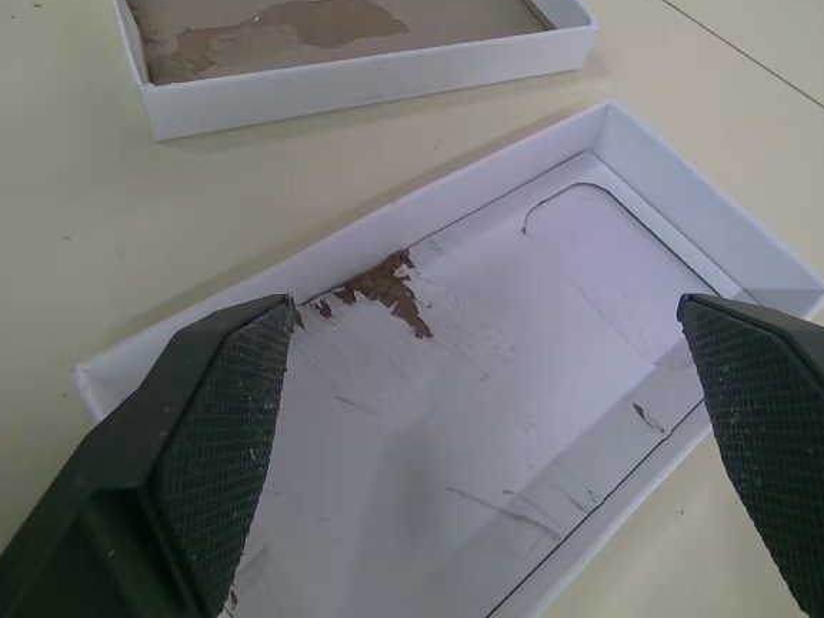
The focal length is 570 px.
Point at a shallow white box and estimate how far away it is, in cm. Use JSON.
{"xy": [453, 468], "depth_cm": 15.0}
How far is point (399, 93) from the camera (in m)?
0.222
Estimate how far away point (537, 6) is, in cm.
27.8
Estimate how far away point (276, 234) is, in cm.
18.0
